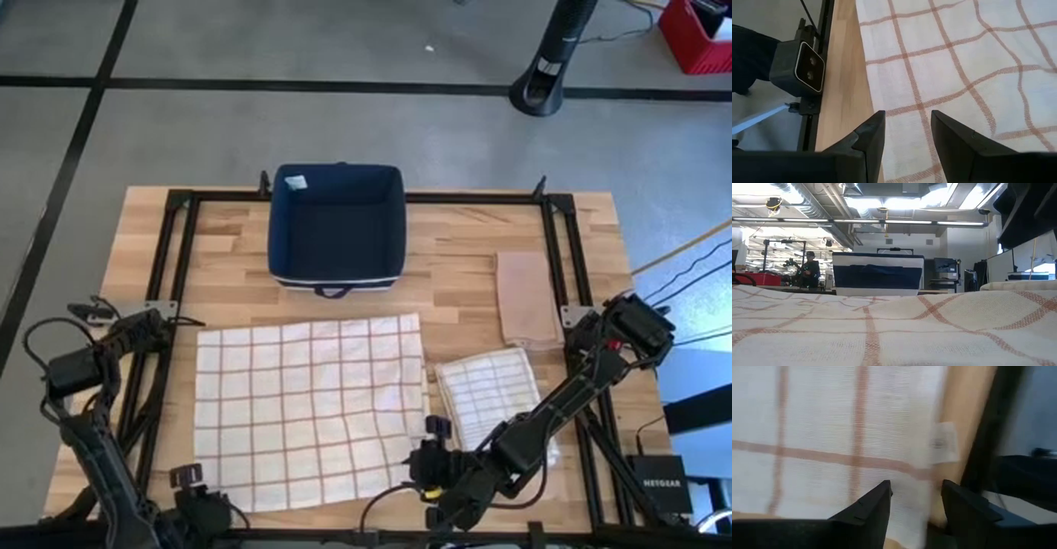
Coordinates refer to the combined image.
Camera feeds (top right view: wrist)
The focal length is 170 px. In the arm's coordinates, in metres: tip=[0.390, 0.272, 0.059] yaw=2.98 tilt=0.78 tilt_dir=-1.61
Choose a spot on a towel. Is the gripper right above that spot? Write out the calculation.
Towel: at (949, 66)
Spot straight below the gripper: (912, 135)
Offset right in the image ≈ 0.047 m
Offset up in the image ≈ 0.078 m
Image right, in the arm's axes = (cos(yaw), sin(yaw)) = (cos(2.98), sin(2.98)) = (-0.987, 0.161)
Image up, in the arm's axes = (-sin(yaw), cos(yaw)) = (-0.161, -0.987)
Move = offset right × image right + offset up × image up = 0.047 × (-0.987, 0.161) + 0.078 × (-0.161, -0.987) = (-0.059, -0.069) m
New position = tip + move = (0.390, 0.272) + (-0.059, -0.069) = (0.331, 0.203) m
Length of the move = √((-0.059)² + (-0.069)²) = 0.091 m
Lined up (within 0.02 m)? 0.091 ≥ 0.02, so no
